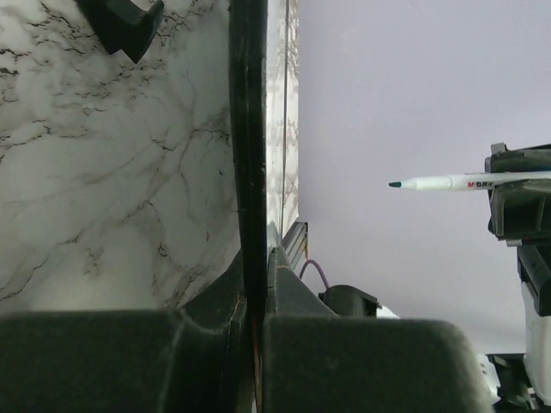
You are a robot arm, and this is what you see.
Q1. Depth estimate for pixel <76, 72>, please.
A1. Roughly 15.0 cm

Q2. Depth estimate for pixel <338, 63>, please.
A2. Roughly 64.8 cm

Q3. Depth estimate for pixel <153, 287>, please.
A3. Roughly 21.8 cm

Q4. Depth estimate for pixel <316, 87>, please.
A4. Roughly 66.9 cm

